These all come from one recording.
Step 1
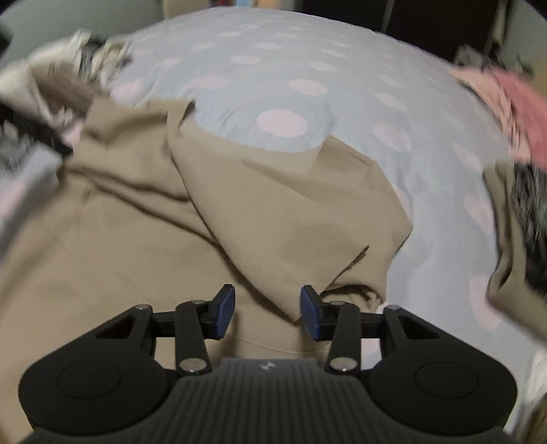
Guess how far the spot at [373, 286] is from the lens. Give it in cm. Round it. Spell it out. eighteen centimetres
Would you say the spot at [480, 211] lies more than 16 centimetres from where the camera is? yes
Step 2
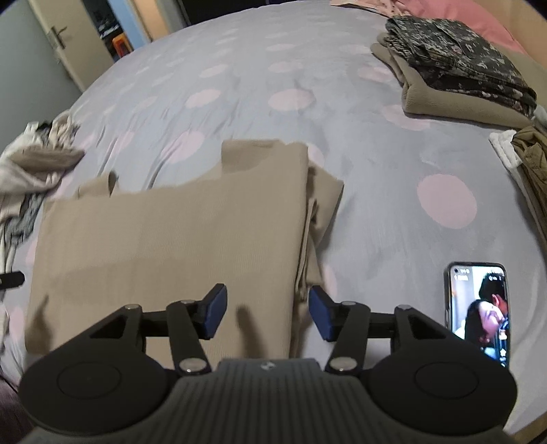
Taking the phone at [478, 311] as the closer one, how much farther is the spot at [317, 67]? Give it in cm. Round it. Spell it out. twenty-six centimetres
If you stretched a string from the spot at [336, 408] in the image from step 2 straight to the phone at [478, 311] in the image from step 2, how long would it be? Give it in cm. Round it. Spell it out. eighteen centimetres
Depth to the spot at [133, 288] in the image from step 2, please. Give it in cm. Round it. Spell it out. nineteen centimetres
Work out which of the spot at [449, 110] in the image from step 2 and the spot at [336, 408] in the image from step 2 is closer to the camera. the spot at [336, 408] in the image from step 2
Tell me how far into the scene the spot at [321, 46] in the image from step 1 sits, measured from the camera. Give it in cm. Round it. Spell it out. fifty-nine centimetres
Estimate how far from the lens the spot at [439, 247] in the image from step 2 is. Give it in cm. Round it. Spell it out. eighteen centimetres
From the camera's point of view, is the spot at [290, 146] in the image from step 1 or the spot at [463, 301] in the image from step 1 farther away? the spot at [290, 146] in the image from step 1
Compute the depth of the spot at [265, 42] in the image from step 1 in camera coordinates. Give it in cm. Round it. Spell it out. fifty-eight centimetres
